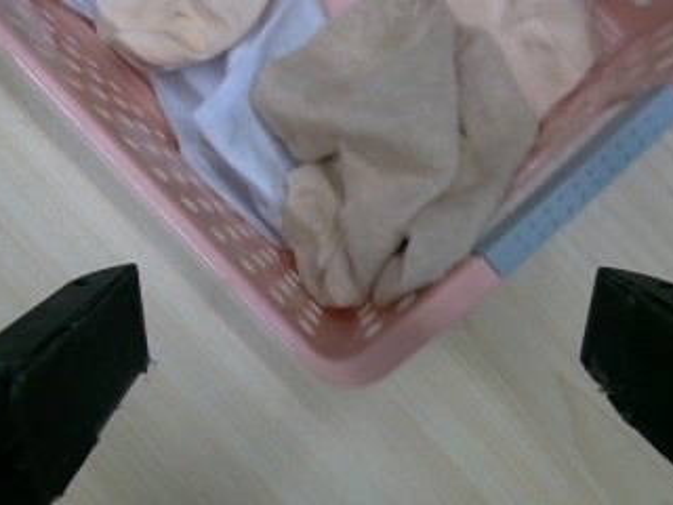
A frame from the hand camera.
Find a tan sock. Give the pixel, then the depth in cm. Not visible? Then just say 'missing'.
(394, 158), 18.2 cm

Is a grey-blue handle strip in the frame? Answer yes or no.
yes

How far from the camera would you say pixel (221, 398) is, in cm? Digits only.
23.7

